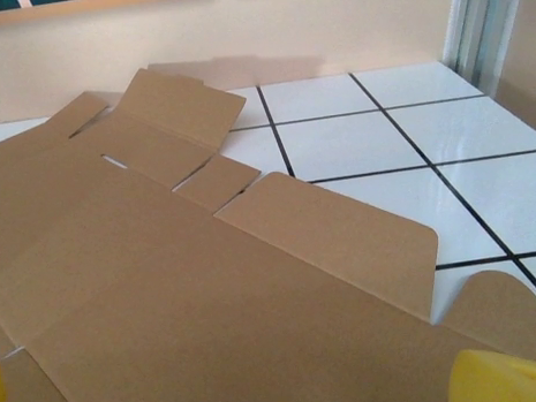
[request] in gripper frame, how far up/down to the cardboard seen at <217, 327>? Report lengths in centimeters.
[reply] Shift 9 cm down.
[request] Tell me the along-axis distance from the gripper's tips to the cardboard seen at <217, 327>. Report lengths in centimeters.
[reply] 12 cm more.
